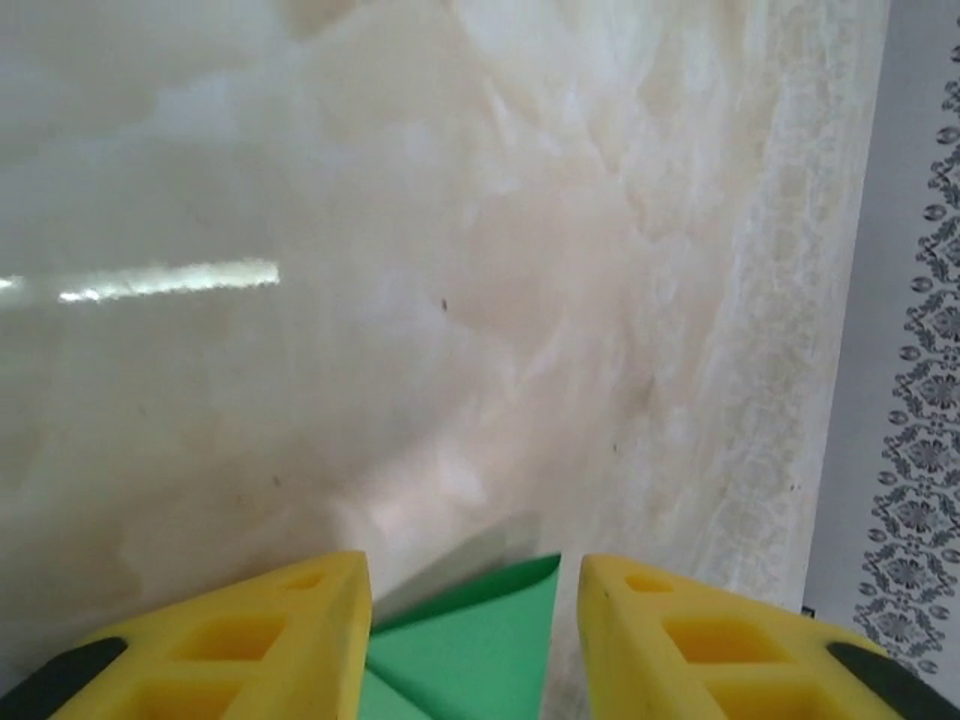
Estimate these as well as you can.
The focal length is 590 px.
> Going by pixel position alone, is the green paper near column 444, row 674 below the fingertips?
Yes
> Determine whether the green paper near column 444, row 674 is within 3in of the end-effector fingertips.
Yes
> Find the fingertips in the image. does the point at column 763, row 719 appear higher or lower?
Lower
